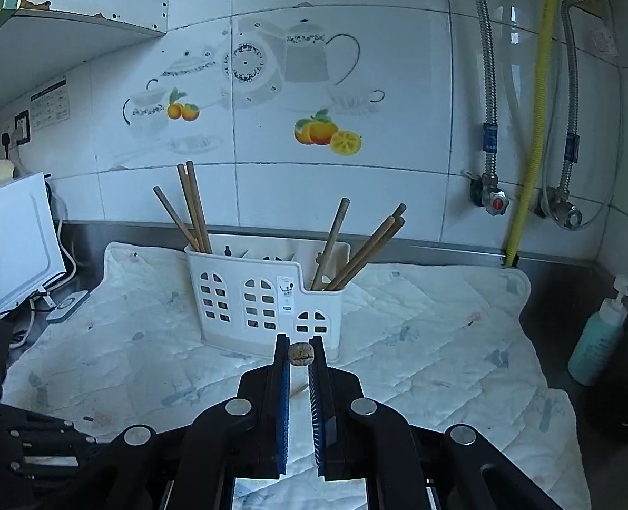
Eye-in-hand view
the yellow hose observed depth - 33.4 cm
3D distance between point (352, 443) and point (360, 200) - 43.7 cm
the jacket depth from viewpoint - not in frame
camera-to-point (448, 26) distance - 35.1 cm
